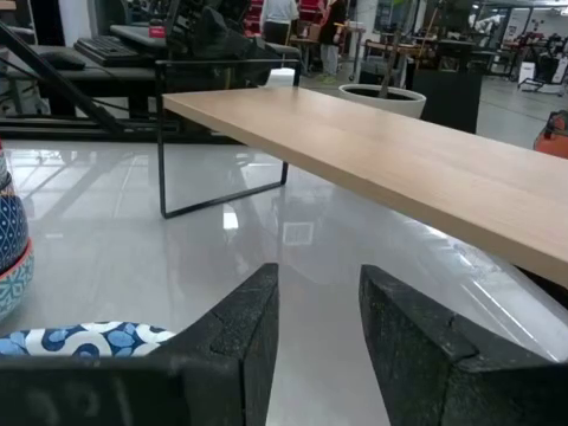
<question>Which is further off, the spot at pixel (x=263, y=210) or the spot at pixel (x=554, y=137)? Reply in plain English.</question>
<answer>The spot at pixel (x=554, y=137) is the farther one.</answer>
<question>What depth would a depth sensor at the camera report for the spot at pixel (x=117, y=271)? Roughly is fine. Reply in plain English.</question>
<answer>Roughly 38 centimeters.</answer>
<question>Which one's further back, the spot at pixel (x=58, y=279) or the spot at pixel (x=150, y=387)? Reply in plain English.</question>
<answer>That's the spot at pixel (x=58, y=279).</answer>
<question>What's the distance from my viewpoint to the spot at pixel (x=244, y=126)? Roughly is fine. Reply in plain English.</question>
<answer>Roughly 32 centimeters.</answer>
<question>What is the distance between the camera and the spot at pixel (x=533, y=247)? Roughly is fine. Reply in plain English.</question>
<answer>Maybe 18 centimeters.</answer>
